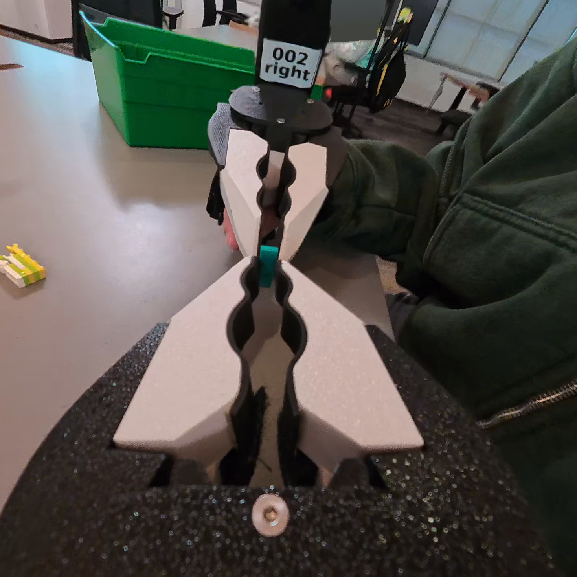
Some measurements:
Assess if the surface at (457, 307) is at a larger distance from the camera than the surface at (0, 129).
no
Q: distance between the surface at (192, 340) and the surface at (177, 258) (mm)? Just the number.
189
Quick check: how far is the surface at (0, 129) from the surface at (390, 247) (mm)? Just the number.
448
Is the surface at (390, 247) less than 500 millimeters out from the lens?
yes
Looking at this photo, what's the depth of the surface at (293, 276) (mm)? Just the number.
118
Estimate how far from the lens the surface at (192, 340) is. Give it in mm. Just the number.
87
